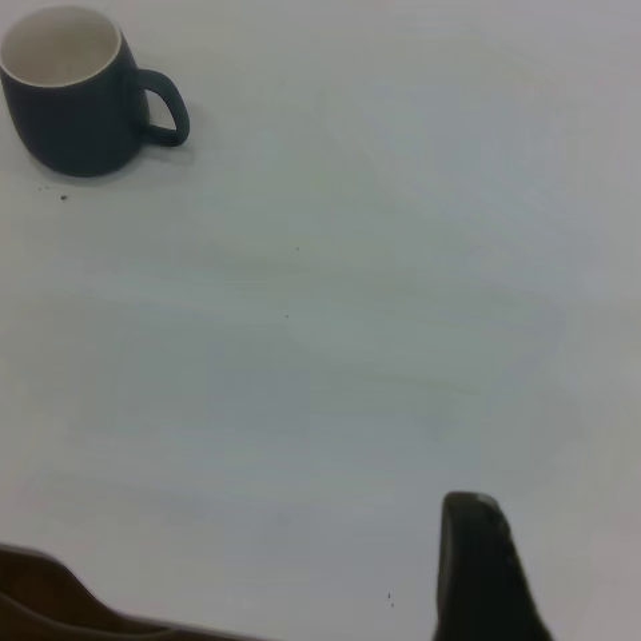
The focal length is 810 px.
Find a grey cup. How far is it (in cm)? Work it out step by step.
Location: (70, 114)
Edges: (10, 117), (137, 66)
Apparent size = sqrt((137 - 10)**2 + (117 - 66)**2) = 137 px
Real size ~ 9.4 cm
Distance from the camera = focal length * real size / apparent size = 810 * 9.4 / 137 = 55.6 cm
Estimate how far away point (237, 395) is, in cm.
50.3
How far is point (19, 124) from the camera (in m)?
0.55
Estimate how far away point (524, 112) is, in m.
0.61
